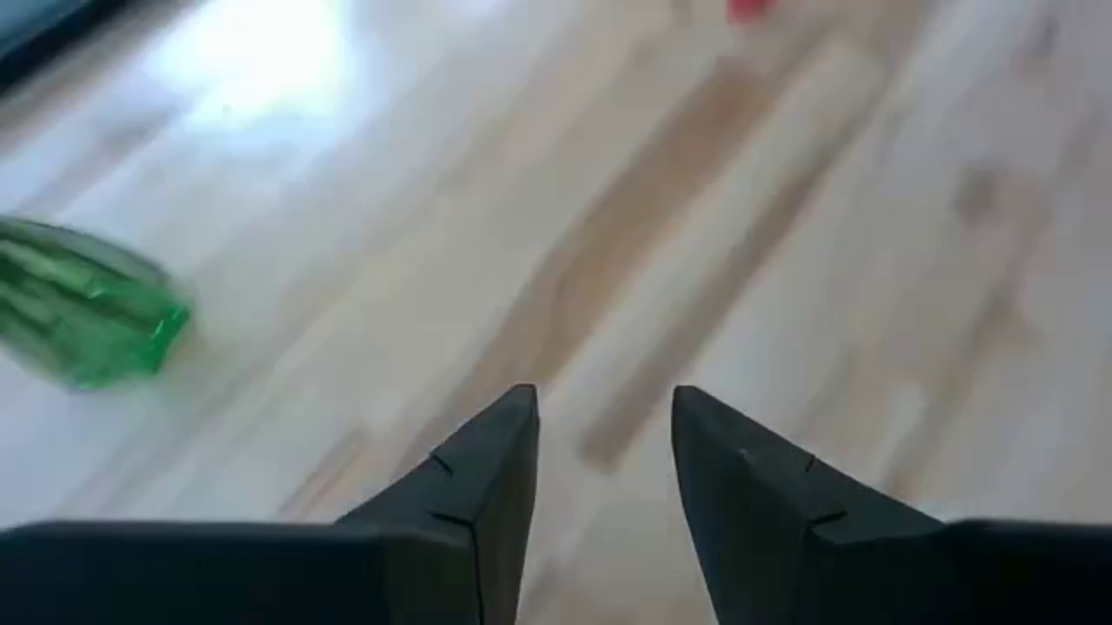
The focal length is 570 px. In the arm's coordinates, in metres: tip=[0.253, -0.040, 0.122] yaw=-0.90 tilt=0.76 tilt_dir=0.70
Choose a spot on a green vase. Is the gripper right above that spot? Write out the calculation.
Green vase: pixel (94, 311)
Going straight down, the gripper lands at: (596, 494)
Gap right in the picture ≈ -0.225 m
Gap up in the picture ≈ 0.078 m
Picture right, in the arm's axes = (cos(yaw), sin(yaw)) = (cos(-0.90), sin(-0.90)) = (0.622, -0.783)
Picture up, in the arm's axes = (-sin(yaw), cos(yaw)) = (0.783, 0.622)
Move = gap right · picture right + gap up · picture up = -0.225 · (0.622, -0.783) + 0.078 · (0.783, 0.622) = (-0.079, 0.225) m
Target = tip + move = (0.253, -0.040) + (-0.079, 0.225) = (0.174, 0.185) m
Distance to move = √((-0.079)² + 0.225²) = 0.238 m
Lined up (within 0.02 m)? 0.238 ≥ 0.02, so no
